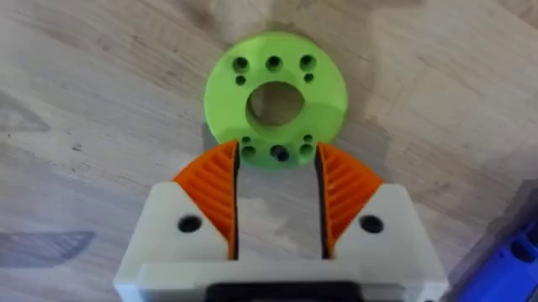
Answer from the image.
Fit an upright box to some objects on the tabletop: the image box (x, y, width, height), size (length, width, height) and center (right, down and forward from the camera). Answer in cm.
green ring-shaped disc: [204, 32, 143, 136]; [8.7, 8.5, 2.0]; [0.4, -3.3, 20.4] cm

